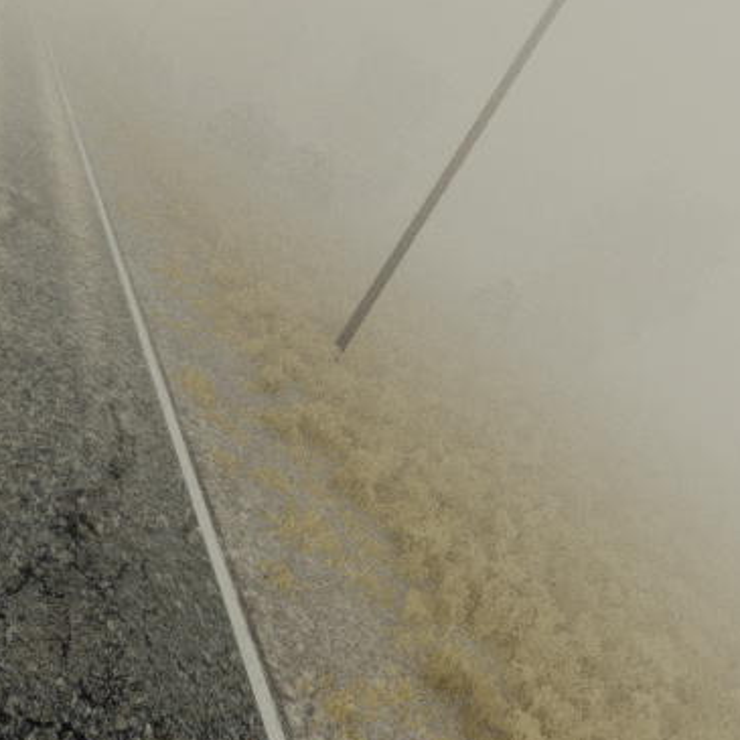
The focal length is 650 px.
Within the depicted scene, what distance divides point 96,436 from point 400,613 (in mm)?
4068

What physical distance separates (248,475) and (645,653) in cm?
662

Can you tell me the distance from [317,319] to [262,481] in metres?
9.17

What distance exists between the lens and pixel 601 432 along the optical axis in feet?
81.7

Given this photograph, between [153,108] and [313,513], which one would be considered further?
[153,108]

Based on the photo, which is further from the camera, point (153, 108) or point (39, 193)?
point (153, 108)

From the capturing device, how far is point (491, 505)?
473 inches

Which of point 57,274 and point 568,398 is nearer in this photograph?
point 57,274

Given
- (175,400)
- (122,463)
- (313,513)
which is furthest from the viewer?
(175,400)

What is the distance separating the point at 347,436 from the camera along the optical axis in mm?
11724

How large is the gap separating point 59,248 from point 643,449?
24032 millimetres

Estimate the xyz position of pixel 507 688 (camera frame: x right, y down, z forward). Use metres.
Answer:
(1.69, 3.80, 7.95)

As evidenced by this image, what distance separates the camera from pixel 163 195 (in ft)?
67.1

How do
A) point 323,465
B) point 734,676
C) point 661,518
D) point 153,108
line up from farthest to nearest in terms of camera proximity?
point 153,108 > point 661,518 > point 734,676 > point 323,465

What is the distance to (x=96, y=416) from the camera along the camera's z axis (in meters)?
7.73

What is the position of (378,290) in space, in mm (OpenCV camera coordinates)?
(225, -1783, 14261)

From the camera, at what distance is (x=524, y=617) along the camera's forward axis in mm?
9339

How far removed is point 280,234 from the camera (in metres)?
23.5

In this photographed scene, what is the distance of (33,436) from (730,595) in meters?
14.7
